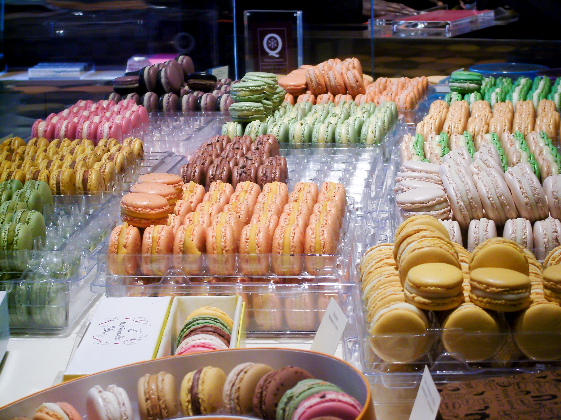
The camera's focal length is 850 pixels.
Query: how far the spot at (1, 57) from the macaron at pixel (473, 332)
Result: around 137.3 cm
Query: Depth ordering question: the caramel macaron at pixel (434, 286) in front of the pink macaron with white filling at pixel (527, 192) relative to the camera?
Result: yes
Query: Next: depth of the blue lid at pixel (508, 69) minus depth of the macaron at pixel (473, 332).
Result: around 93.6 cm
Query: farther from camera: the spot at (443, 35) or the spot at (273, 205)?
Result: the spot at (443, 35)
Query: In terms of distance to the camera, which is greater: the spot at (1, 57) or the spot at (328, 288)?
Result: the spot at (1, 57)
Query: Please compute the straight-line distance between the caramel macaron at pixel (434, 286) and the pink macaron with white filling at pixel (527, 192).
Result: around 20.4 cm
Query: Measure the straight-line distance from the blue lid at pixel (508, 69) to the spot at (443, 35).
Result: around 16.2 cm
